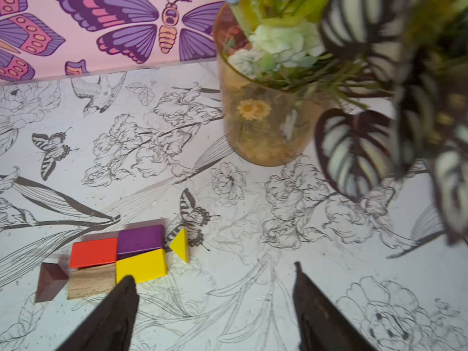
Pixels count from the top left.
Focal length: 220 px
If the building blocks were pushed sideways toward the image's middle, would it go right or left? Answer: right
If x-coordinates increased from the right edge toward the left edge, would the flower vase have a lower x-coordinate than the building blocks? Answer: yes
